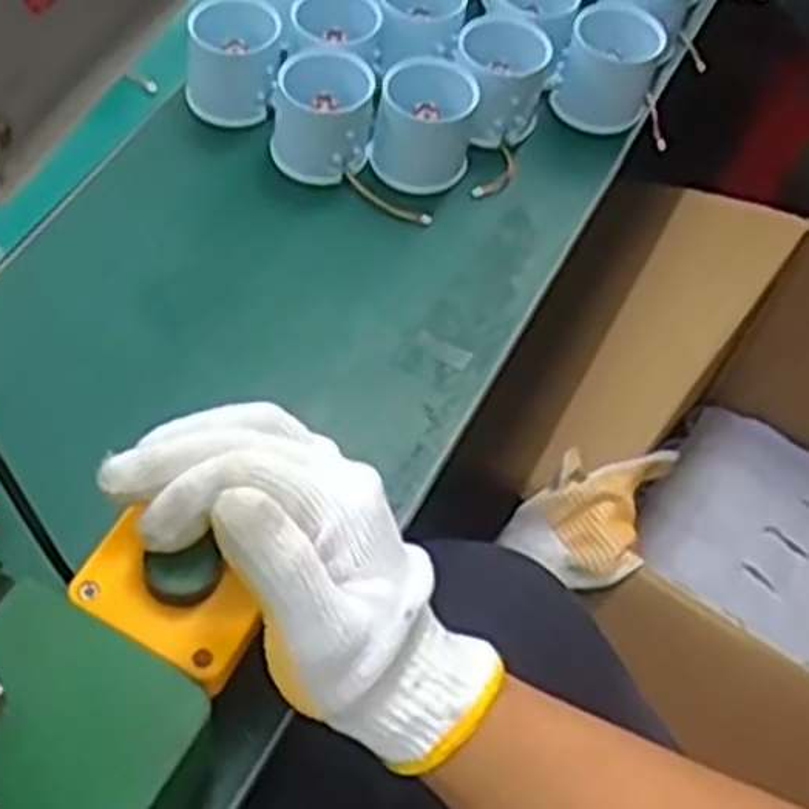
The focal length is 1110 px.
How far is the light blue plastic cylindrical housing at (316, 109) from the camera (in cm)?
61.1
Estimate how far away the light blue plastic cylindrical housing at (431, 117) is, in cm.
60.8
